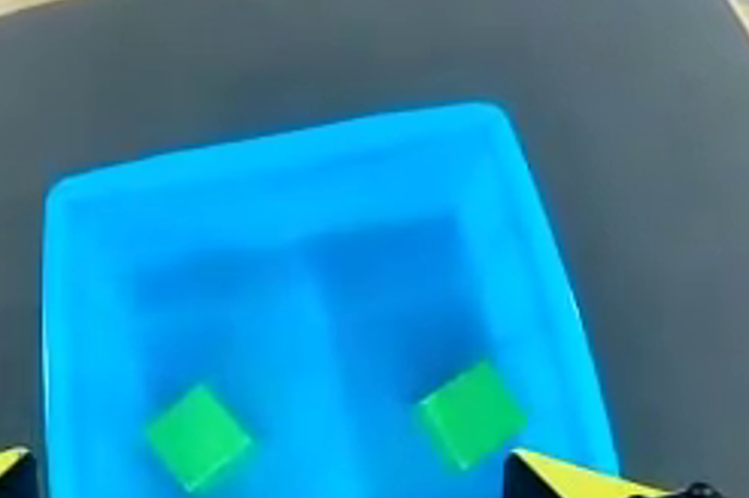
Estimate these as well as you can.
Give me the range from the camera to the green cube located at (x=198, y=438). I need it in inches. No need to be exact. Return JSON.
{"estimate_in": 9}

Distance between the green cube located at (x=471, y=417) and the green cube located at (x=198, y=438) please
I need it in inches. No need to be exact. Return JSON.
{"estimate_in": 4}

